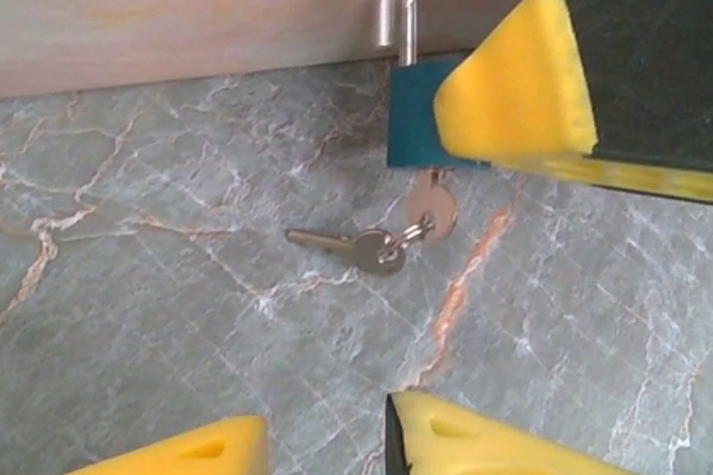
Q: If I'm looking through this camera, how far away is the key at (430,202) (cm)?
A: I'd estimate 19.8 centimetres.
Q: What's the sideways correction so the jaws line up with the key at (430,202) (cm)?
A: From here, 3.0 centimetres right.
